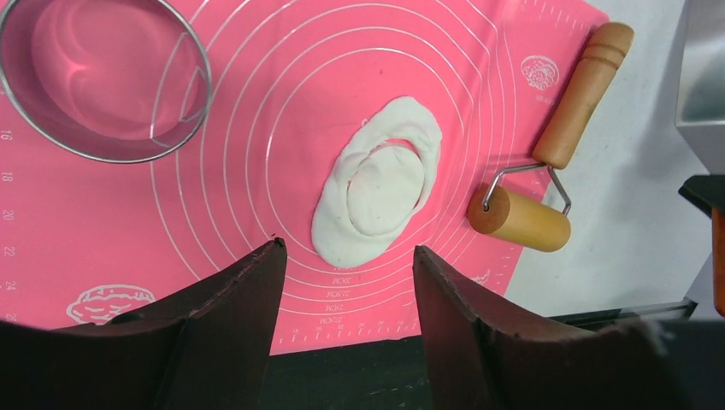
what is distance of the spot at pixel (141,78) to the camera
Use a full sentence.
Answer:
The camera sees the spot at pixel (141,78) at a depth of 6.9 inches.
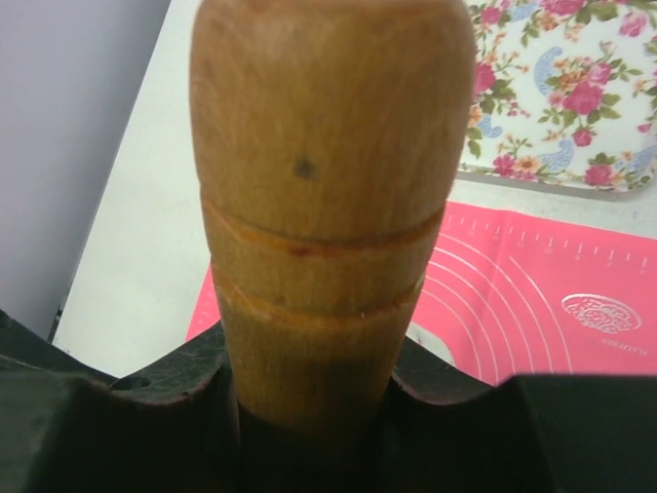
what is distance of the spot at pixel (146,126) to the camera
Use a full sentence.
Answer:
The camera sees the spot at pixel (146,126) at a depth of 21.0 inches.
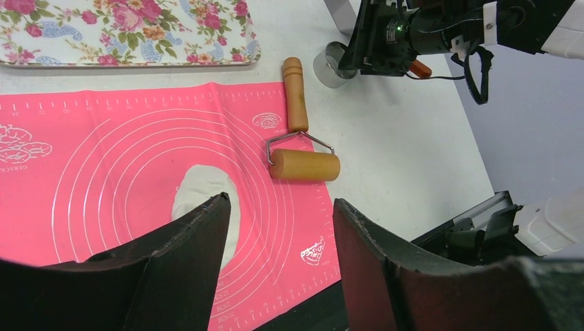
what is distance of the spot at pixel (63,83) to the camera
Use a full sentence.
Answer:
The camera sees the spot at pixel (63,83) at a depth of 11.9 inches.
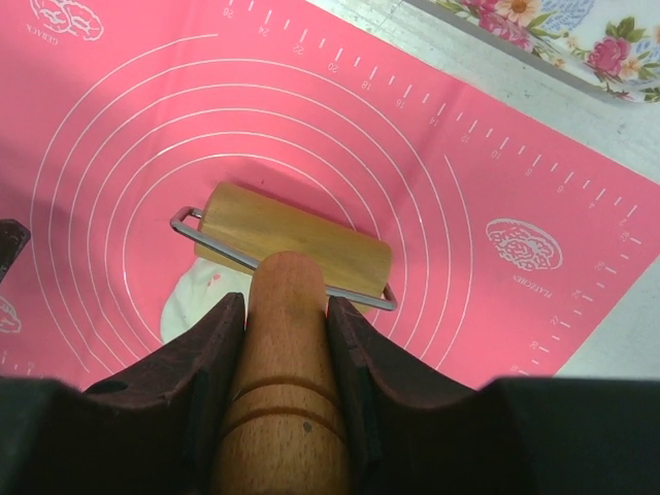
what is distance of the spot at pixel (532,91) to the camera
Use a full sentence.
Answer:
The camera sees the spot at pixel (532,91) at a depth of 8.9 inches.
